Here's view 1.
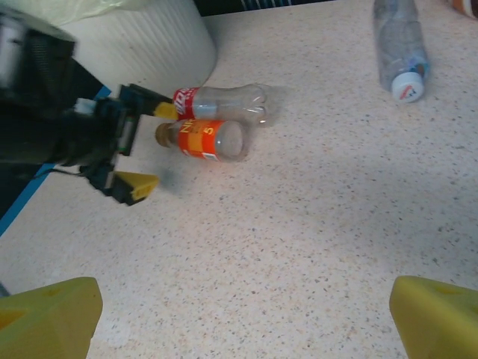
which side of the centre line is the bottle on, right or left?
right

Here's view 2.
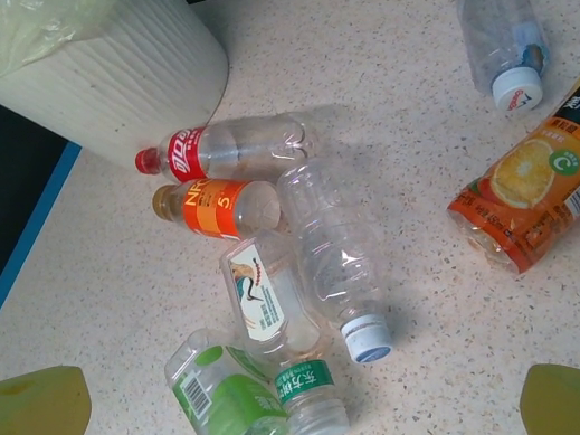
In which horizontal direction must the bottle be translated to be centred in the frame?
left

